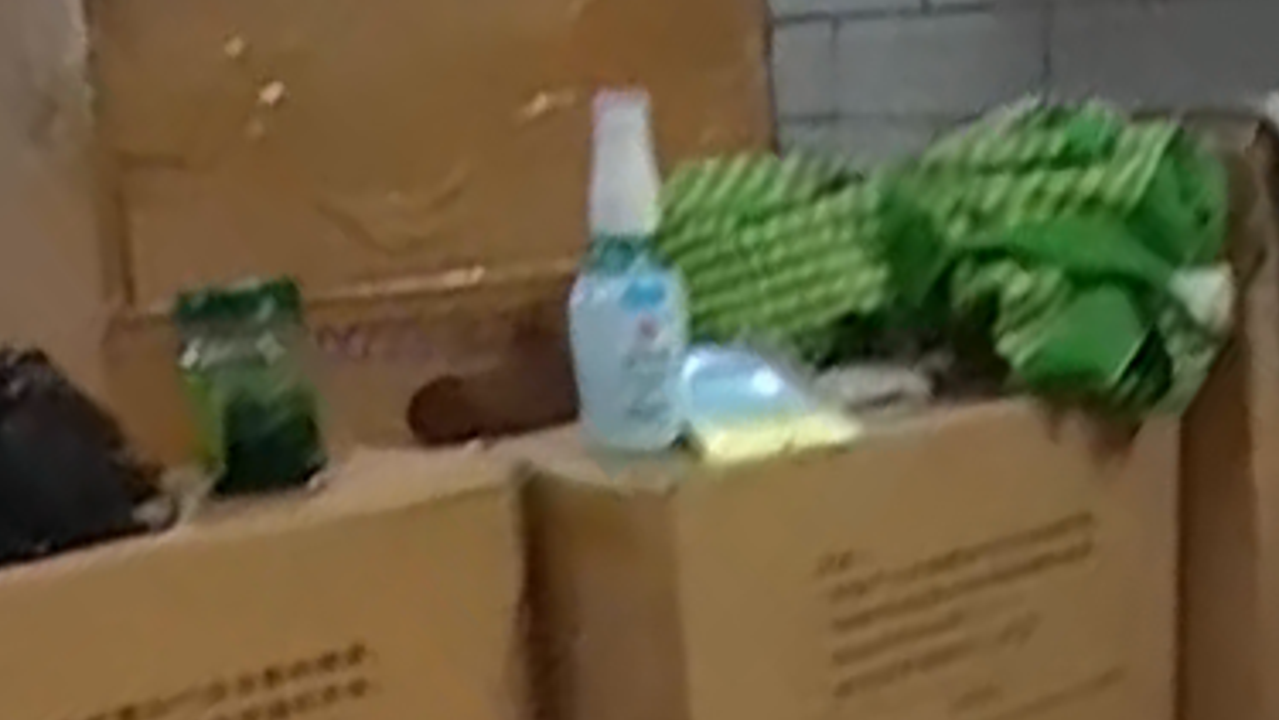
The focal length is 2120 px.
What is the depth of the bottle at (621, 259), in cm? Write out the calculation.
Endpoints: (628, 89), (628, 454)
Physical span: about 12.5 cm
Apparent span = 454 - 89 = 365 px
Depth = focal length * physical span / apparent span = 2120 * 12.5 / 365 = 72.6 cm
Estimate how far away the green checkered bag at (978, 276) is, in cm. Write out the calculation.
Endpoints: (661, 184), (1229, 280)
Physical span: about 22.5 cm
Apparent span = sqrt((1229 - 661)^2 + (280 - 184)^2) = 576 px
Depth = focal length * physical span / apparent span = 2120 * 22.5 / 576 = 82.8 cm
